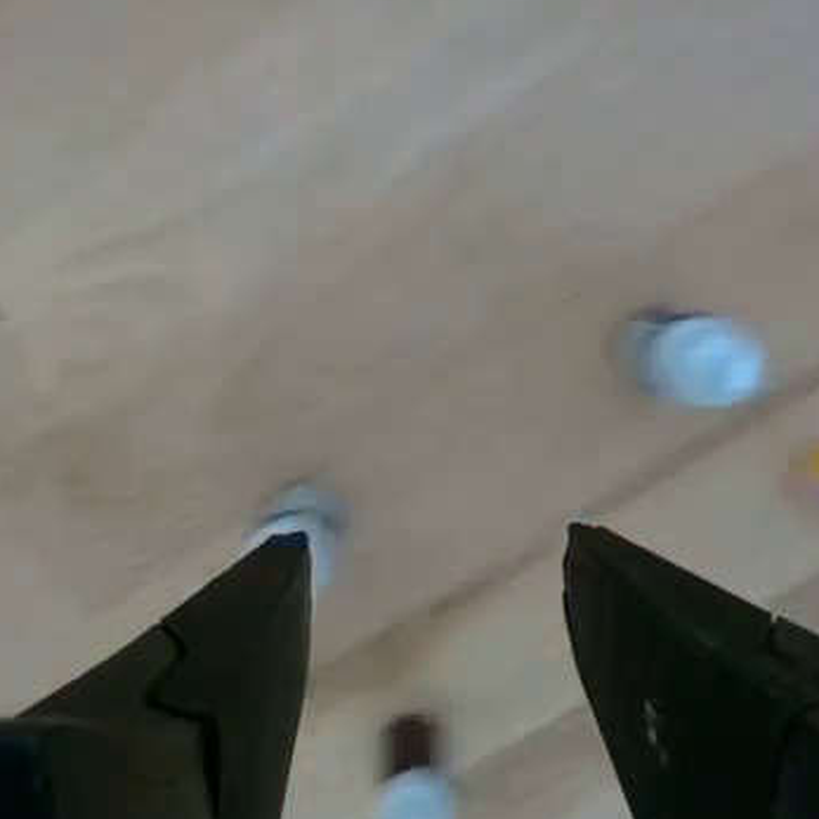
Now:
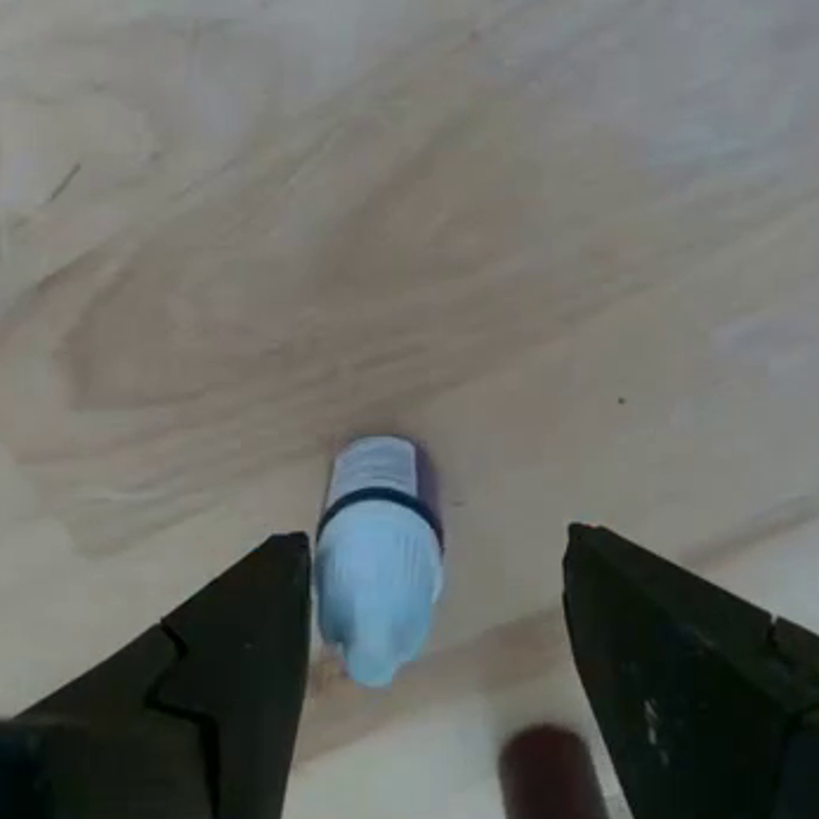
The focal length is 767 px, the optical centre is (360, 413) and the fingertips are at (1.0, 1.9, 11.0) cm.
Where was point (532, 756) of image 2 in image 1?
[393, 740]
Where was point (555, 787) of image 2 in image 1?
[417, 764]
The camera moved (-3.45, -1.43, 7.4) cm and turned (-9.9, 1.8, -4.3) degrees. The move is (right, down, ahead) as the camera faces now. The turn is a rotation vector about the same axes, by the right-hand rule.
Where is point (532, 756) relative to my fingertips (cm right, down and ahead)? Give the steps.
In image 1: (393, 740)
Lens distortion: small
Corrected for the turn = (393, 740) rotated by (9.9, -1.8, 4.3) degrees = (349, 593)
Disparity in x = 349 − 532 = -183 px
Pixels from centre = 349 − 360 = -11 px
Depth = (focal length × move right − pixels from centre × move ahead) / disparity = (767 × (-3.45) − (-11) × 7.4) / (-183) = (-2646.15 − (-81.4)) / (-183) = -2564.75 / (-183) = 14.0 cm
Right of the camera = (x − centre x) × depth / focal length = (532 − 360) × 14.0 / 767 = 3.1 cm
Down from the camera = (y − centre y) × depth / focal length = (756 − 413) × 14.0 / 767 = 6.3 cm
Offset = (right, down, depth) − fingertips = (3.1, 6.3, 14.0) − (1.0, 1.9, 11.0) = (2.1, 4.4, 3.0) cm
Would the fingertips close on that exact spot? no
